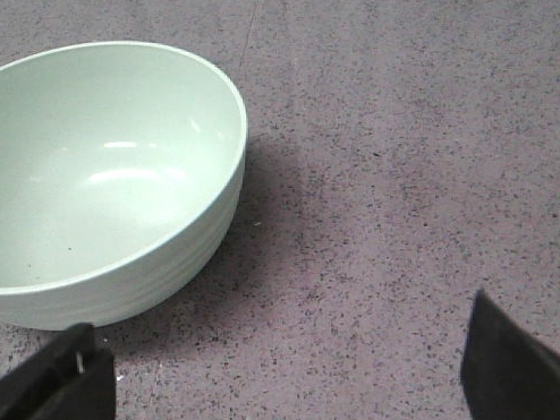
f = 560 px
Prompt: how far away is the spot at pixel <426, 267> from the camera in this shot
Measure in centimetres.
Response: 34.6 centimetres

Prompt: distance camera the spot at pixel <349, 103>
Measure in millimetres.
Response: 462 millimetres

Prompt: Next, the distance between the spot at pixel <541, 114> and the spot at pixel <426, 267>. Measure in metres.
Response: 0.178 metres

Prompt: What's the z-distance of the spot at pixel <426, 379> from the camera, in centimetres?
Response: 29.8 centimetres

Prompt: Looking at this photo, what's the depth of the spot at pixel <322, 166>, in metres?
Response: 0.413 metres

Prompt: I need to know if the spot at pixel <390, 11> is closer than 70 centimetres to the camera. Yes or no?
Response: yes

